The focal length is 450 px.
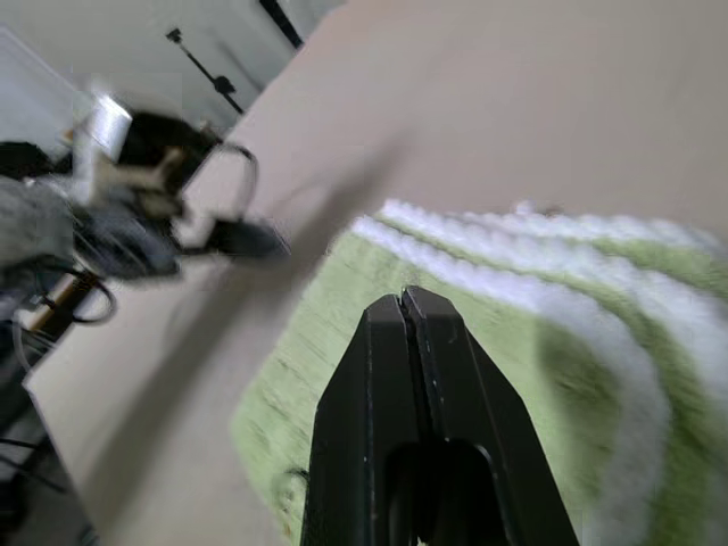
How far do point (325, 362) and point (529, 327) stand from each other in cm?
8.2

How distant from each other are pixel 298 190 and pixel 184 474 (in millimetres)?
218

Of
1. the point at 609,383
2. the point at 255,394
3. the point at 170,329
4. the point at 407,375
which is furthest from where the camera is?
the point at 170,329

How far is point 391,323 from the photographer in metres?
0.08

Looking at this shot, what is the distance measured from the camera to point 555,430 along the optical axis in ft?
0.36

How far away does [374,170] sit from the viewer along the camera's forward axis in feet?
0.99

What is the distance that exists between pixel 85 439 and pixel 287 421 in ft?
0.84

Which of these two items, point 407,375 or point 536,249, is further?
point 536,249

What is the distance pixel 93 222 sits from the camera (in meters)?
0.25

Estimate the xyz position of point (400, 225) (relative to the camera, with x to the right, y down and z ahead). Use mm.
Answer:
(19, -21, 204)

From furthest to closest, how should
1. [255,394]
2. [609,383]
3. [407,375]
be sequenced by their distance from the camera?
[255,394] → [609,383] → [407,375]

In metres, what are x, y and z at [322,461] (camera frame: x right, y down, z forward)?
(-0.005, 0.025, 0.060)

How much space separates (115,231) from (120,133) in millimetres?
54

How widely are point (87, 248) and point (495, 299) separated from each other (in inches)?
9.07

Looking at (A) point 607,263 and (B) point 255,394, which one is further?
(B) point 255,394

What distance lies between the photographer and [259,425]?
0.19m

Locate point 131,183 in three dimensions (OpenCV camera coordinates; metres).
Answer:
(-0.133, -0.052, 0.262)

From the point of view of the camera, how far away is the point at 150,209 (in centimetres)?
26.1

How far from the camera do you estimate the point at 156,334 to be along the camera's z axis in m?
0.37

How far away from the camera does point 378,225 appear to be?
0.21 metres

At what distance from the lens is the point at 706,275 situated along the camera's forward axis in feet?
0.39

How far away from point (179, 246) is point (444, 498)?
0.24m
